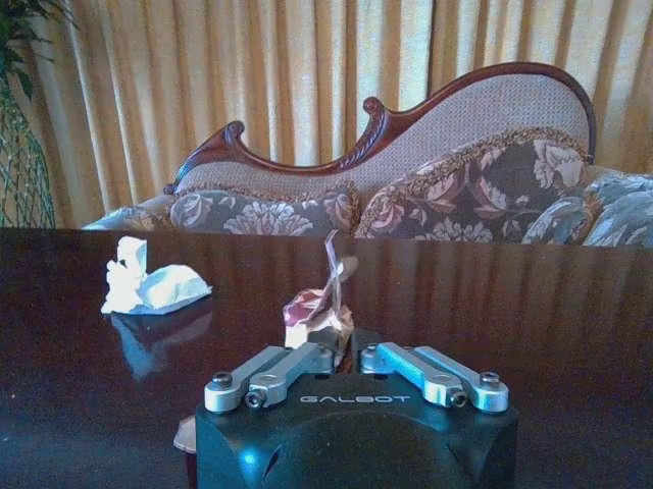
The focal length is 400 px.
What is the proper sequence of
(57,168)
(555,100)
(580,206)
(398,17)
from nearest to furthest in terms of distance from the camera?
(580,206)
(555,100)
(398,17)
(57,168)

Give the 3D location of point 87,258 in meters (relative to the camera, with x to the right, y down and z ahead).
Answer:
(-0.259, 0.013, 0.437)

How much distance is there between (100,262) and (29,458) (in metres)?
0.265

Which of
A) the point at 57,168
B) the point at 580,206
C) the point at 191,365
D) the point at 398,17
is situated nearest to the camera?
the point at 191,365

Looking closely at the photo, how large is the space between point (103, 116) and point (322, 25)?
1325 millimetres

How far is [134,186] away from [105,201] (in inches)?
8.81

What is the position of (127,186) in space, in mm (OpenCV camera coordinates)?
(-1161, -357, 2363)

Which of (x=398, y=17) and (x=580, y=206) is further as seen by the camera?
(x=398, y=17)

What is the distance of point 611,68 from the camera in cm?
182.9

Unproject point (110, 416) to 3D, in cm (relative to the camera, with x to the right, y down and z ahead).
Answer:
(-11.4, 9.1, 21.3)

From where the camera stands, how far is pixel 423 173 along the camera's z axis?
1344 millimetres

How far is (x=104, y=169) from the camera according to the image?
2.332 metres

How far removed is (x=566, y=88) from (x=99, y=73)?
2260 millimetres

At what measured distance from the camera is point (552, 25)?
1816 mm

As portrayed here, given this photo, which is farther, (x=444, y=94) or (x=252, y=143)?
(x=252, y=143)

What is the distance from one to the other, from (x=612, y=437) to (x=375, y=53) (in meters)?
2.016

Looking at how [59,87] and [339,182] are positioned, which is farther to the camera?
[59,87]

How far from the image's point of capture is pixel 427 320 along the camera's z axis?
30.4 cm

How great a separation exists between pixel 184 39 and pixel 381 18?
100.7 centimetres

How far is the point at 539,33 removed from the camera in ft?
6.019

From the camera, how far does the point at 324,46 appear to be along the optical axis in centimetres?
195.8

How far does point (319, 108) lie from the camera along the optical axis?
2.063 metres

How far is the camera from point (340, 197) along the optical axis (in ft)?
4.736
